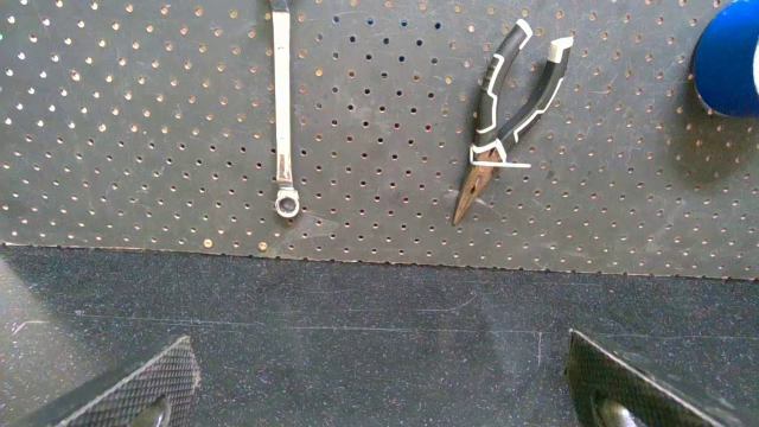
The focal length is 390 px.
Question: The wrench near [282, 113]: lateral and vertical shift needed to align the TCP?
Answer: 8.8 cm left, 0.8 cm up

Question: How big is the gap between the gripper tips and the pliers near [486, 115]?
Answer: 25.3 cm

Question: Looking down the gripper's axis, how far ahead of the tips is the wrench near [282, 113]?
Answer: 24.1 cm

